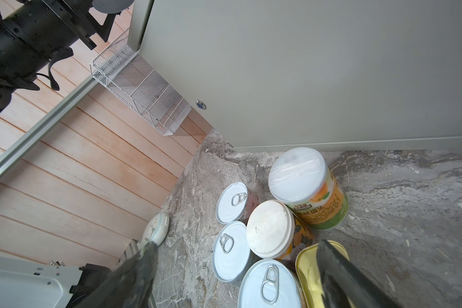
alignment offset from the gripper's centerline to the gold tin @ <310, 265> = right by 81 millimeters; down by 93 millimeters
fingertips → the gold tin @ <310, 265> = 133 millimeters
